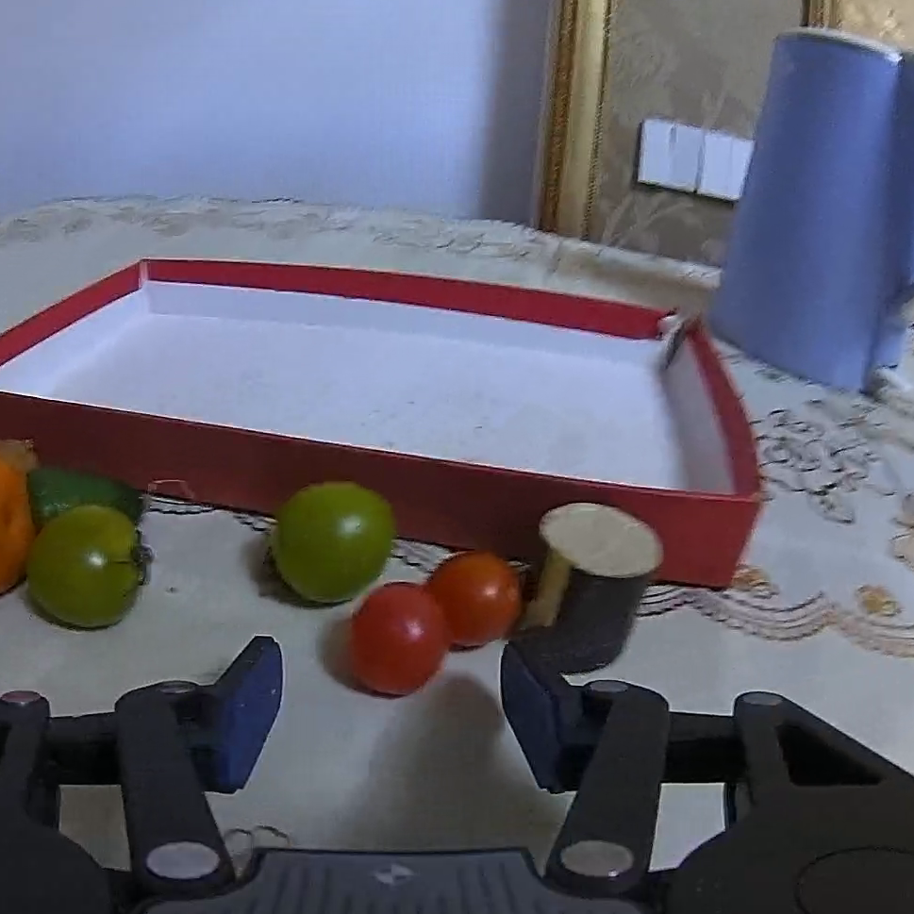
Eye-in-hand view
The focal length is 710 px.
If a gradient fades the image to black at its bottom edge, which of the blue kettle or the green fruit located at 333,534 would be dimmed more? the green fruit
Picture a shutter sliding down over the image from the top. Which gets covered first: the green fruit located at 333,534 or the blue kettle? the blue kettle
Would pulling the blue kettle toward the red tomato located at 401,640 mean dragging it to the left in the image? yes
Hit the red box located at 212,347 sideways toward the farthest side edge of the frame. Which way is that, right or left? right
Is it false or true that the red tomato located at 401,640 lies on the side of the blue kettle opposite the left? false
Which statement about distance from the camera is false: the blue kettle is nearer or the red tomato located at 401,640 is nearer? the blue kettle is nearer
